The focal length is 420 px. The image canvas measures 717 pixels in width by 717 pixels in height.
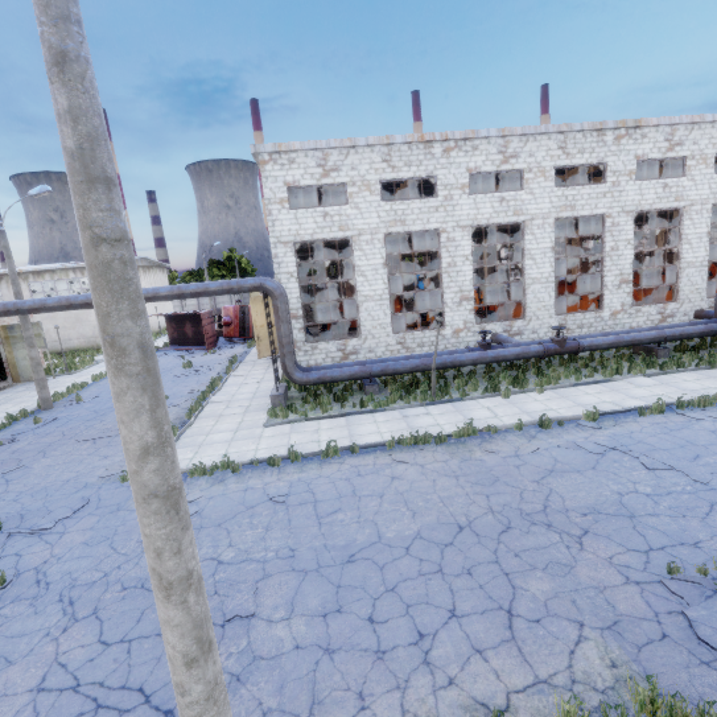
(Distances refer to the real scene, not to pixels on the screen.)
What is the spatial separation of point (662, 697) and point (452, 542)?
3.68 metres

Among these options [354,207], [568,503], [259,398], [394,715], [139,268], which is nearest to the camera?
[394,715]

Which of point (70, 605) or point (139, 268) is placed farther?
point (139, 268)

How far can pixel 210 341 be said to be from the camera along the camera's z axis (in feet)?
113

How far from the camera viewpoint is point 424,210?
68.9 feet

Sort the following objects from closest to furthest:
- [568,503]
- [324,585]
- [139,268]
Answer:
[324,585]
[568,503]
[139,268]

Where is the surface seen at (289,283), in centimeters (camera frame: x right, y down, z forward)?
(-341, -376, 2107)

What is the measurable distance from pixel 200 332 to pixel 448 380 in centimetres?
2490

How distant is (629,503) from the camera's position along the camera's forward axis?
346 inches

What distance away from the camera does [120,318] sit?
10.8ft

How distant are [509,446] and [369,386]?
7.26 m

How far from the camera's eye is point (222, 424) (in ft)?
53.6

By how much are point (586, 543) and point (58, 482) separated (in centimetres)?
1400

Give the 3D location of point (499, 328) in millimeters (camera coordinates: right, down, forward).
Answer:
(7618, -1647, 22619)

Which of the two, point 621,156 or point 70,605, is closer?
point 70,605

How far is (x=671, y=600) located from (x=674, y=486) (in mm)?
3714

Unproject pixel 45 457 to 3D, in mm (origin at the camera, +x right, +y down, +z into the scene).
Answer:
(-10802, 3411, 14825)

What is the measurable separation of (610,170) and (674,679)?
912 inches

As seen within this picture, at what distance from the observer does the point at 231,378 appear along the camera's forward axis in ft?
78.3

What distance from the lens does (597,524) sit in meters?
8.24

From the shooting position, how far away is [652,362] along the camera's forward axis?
17601 mm

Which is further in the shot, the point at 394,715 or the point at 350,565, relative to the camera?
the point at 350,565

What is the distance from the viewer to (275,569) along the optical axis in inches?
314
